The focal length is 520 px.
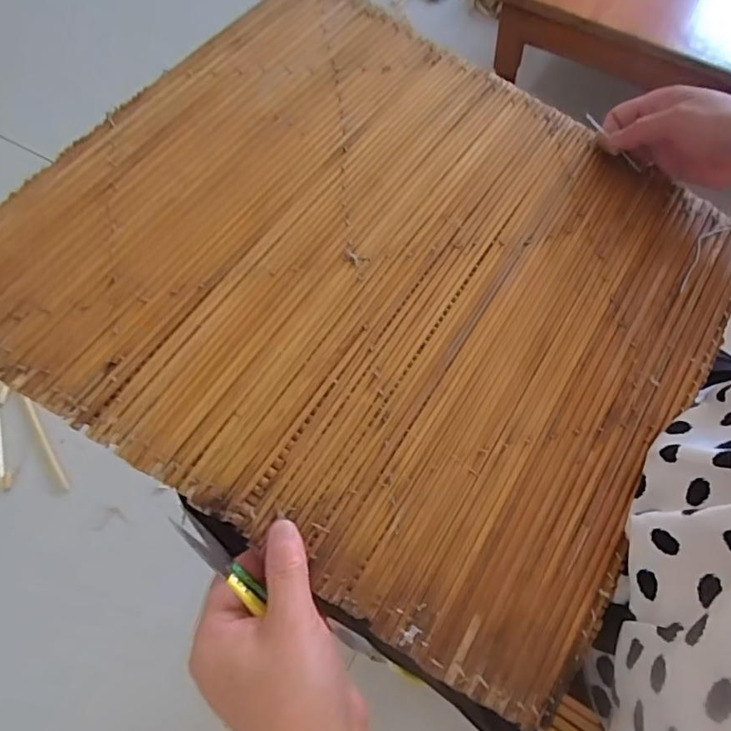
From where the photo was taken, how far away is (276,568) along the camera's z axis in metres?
0.292

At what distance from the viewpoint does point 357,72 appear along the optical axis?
413 mm

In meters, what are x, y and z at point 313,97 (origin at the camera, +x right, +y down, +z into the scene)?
(-0.036, -0.205, 0.403)

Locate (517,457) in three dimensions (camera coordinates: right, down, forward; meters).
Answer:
(0.101, 0.060, 0.325)

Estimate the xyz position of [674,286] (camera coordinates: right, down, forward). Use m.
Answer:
(0.237, -0.061, 0.362)

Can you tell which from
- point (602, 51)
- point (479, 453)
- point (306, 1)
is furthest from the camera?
point (602, 51)

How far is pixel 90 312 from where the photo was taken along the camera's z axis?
346 millimetres

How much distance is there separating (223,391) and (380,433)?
9.9 centimetres

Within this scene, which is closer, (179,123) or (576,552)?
(576,552)

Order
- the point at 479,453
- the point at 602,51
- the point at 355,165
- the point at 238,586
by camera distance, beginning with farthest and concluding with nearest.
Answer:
the point at 602,51
the point at 355,165
the point at 479,453
the point at 238,586

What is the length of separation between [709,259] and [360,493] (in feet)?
1.067

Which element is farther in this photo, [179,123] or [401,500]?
[179,123]

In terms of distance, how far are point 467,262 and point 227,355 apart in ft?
0.575

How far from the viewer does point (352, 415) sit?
33.5cm

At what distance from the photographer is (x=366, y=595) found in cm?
30.5

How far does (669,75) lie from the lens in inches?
35.09

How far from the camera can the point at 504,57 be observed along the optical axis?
1.109 metres

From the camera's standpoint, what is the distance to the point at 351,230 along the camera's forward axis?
369 mm

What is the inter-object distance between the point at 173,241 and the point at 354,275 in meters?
0.118

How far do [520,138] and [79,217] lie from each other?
0.327 m

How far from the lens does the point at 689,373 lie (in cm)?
34.5

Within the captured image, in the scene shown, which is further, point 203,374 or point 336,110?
point 336,110

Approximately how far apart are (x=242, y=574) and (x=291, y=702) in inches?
2.95
